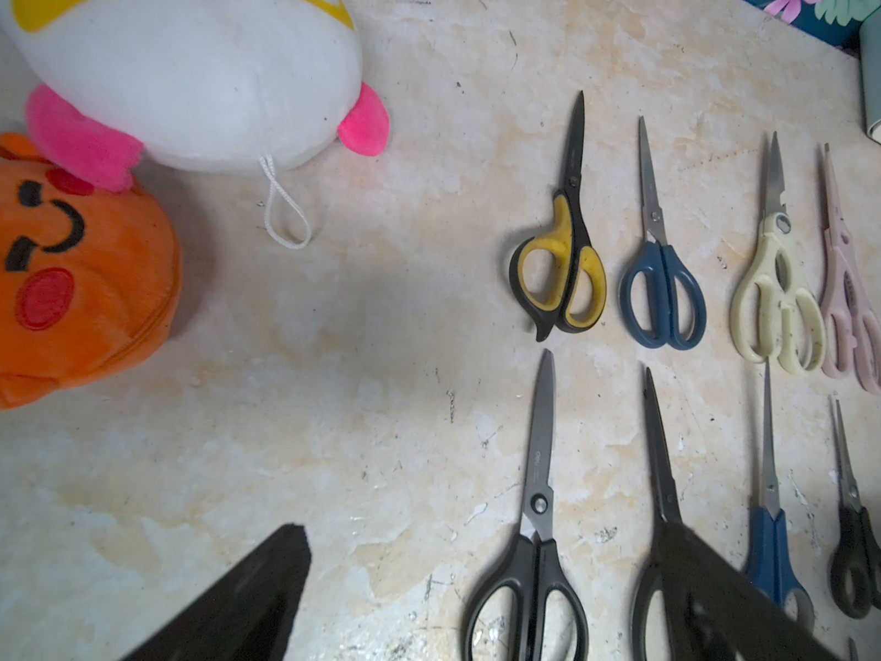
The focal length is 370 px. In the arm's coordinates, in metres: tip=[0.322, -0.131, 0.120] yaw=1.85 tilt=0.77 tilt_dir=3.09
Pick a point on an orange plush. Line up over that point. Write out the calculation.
Orange plush: at (79, 249)
Spot straight below the gripper: (429, 487)
Gap right in the image ≈ -0.133 m
Gap up in the image ≈ 0.084 m
Image right, in the arm's axes = (cos(yaw), sin(yaw)) = (cos(1.85), sin(1.85)) = (-0.276, 0.961)
Image up, in the arm's axes = (-sin(yaw), cos(yaw)) = (-0.961, -0.276)
Move = gap right * image right + gap up * image up = -0.133 * (-0.276, 0.961) + 0.084 * (-0.961, -0.276) = (-0.044, -0.151) m
Goal = tip + move = (0.322, -0.131) + (-0.044, -0.151) = (0.278, -0.282) m
Distance to move = sqrt((-0.044)^2 + (-0.151)^2) = 0.157 m
Lined up already (within 0.02 m)? 0.157 >= 0.02, so no
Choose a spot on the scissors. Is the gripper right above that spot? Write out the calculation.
Scissors: at (526, 572)
Spot straight below the gripper: (429, 487)
Gap right in the image ≈ 0.052 m
Gap up in the image ≈ -0.040 m
Image right, in the arm's axes = (cos(yaw), sin(yaw)) = (cos(1.85), sin(1.85)) = (-0.276, 0.961)
Image up, in the arm's axes = (-sin(yaw), cos(yaw)) = (-0.961, -0.276)
Move = gap right * image right + gap up * image up = 0.052 * (-0.276, 0.961) + (-0.040) * (-0.961, -0.276) = (0.024, 0.061) m
Goal = tip + move = (0.322, -0.131) + (0.024, 0.061) = (0.346, -0.070) m
Distance to move = sqrt(0.024^2 + 0.061^2) = 0.066 m
Lined up (within 0.02 m)? 0.066 >= 0.02, so no
